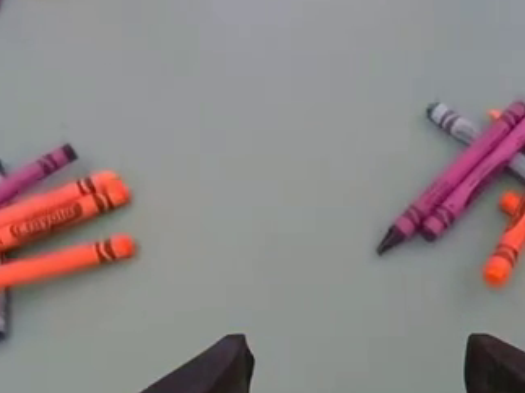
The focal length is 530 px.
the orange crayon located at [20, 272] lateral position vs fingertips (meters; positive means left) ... 0.125
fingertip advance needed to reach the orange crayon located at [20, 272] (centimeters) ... 9.8
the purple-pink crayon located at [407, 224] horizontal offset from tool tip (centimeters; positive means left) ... -3.1
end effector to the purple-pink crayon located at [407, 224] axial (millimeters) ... 117
